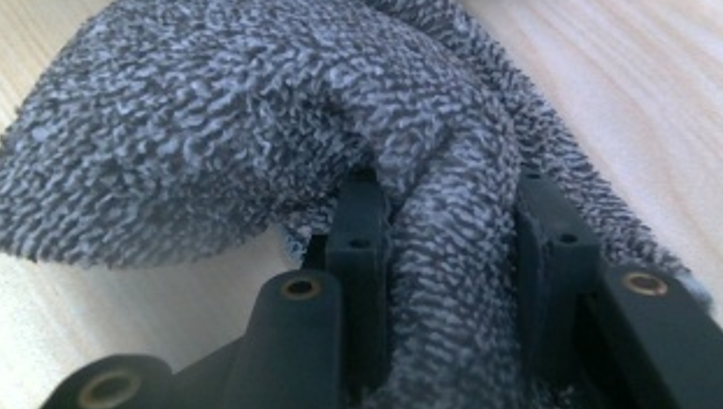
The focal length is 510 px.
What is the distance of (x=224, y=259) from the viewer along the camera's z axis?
0.123 metres

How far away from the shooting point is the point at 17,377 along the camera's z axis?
0.122m

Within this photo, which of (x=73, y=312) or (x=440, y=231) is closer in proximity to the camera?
(x=440, y=231)

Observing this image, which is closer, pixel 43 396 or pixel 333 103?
pixel 333 103

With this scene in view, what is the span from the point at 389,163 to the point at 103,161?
1.75 inches

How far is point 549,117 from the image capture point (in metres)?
0.101

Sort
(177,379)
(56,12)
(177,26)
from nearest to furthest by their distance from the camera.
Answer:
(177,379), (177,26), (56,12)

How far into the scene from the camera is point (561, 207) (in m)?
0.079

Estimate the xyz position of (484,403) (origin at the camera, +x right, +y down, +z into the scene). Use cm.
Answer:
(1.8, 2.9, 7.4)

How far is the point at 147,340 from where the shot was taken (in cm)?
12.2

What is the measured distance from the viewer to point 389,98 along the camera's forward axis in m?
0.083

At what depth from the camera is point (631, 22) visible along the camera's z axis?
129 mm

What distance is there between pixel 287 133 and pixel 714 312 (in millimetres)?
106

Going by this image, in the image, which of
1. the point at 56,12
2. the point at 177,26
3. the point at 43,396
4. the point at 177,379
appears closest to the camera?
the point at 177,379

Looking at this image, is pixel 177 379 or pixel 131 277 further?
pixel 131 277

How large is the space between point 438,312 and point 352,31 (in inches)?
1.94

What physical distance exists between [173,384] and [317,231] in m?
0.038

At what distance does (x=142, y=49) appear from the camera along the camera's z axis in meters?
0.085

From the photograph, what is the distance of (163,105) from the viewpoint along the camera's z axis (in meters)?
0.080

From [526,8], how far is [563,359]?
97mm

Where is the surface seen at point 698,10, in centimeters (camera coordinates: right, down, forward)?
(9.2, -5.3, 12.9)

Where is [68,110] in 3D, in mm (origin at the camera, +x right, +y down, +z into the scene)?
(-46, -15, 82)
